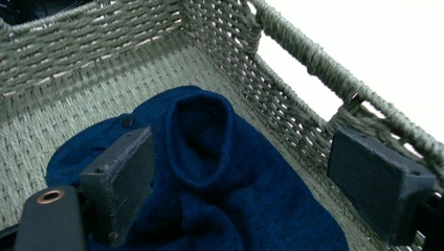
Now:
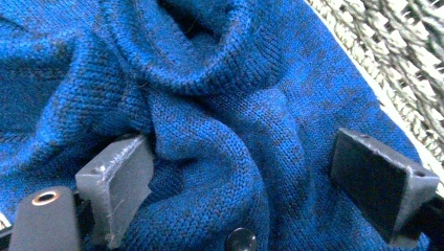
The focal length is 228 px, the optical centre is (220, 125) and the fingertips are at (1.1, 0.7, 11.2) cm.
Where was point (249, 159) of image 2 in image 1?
[232, 226]
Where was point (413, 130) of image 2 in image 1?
[345, 213]
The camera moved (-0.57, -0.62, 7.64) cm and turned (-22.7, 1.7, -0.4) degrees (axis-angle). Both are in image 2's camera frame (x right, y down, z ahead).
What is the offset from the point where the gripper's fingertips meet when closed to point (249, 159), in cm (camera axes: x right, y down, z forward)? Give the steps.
Same point in image 1: (232, 226)
Lens distortion: small, but the shift is too small to rely on once the turn is undone
Depth ≈ 7.4 cm
Right of the camera = (x - centre x) · depth / focal length = (249 - 220) · 7.4 / 228 = 0.9 cm
Down from the camera = (y - centre y) · depth / focal length = (159 - 125) · 7.4 / 228 = 1.1 cm
From the fingertips = (right, down, depth) - fingertips = (0.9, 1.1, 7.4) - (1.1, 0.7, 11.2) = (-0.2, 0.4, -3.8) cm
Would closing now pinch that exact spot? maybe
